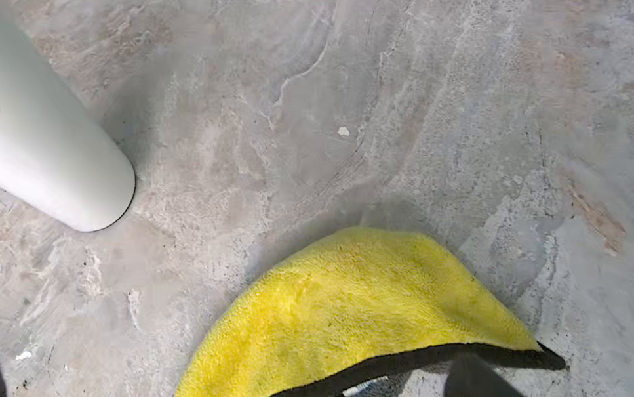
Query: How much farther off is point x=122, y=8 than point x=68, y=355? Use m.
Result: 0.079 m
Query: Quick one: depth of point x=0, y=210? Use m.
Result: 0.307 m
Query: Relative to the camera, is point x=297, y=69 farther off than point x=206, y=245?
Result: yes
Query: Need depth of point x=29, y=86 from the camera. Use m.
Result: 0.176 m
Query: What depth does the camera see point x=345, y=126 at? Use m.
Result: 0.358 m
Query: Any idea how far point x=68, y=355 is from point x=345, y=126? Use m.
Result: 0.255 m
